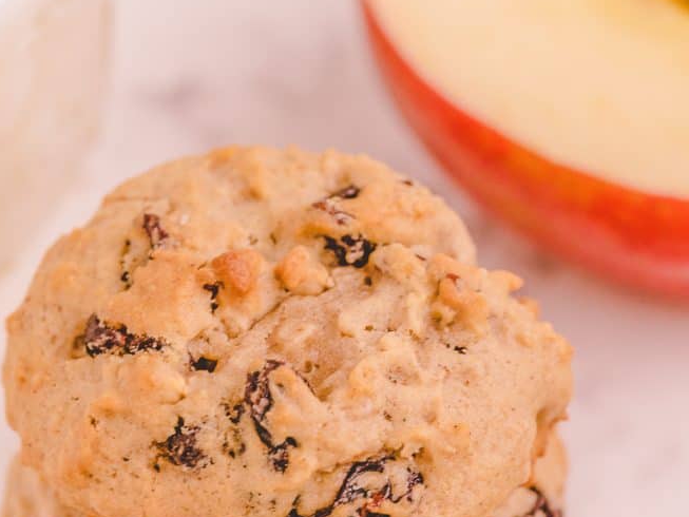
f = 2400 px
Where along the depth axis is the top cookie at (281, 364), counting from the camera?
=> approximately 25.9 cm
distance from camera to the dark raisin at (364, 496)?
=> approximately 25.5 cm
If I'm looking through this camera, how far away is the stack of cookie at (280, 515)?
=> approximately 25.5 cm
